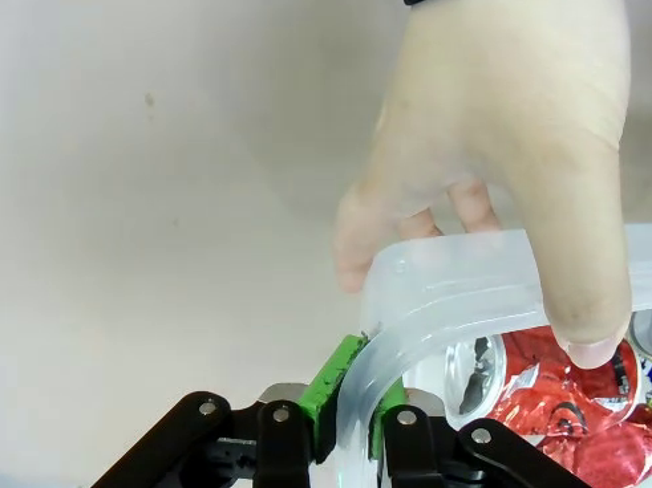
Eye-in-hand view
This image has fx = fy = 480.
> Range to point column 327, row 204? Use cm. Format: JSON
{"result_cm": 34.5}
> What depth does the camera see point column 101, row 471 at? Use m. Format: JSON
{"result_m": 0.462}
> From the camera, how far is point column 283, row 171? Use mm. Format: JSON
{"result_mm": 332}
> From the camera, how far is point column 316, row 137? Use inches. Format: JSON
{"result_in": 12.7}
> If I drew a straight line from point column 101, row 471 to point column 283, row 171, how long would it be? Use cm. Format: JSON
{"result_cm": 40.3}
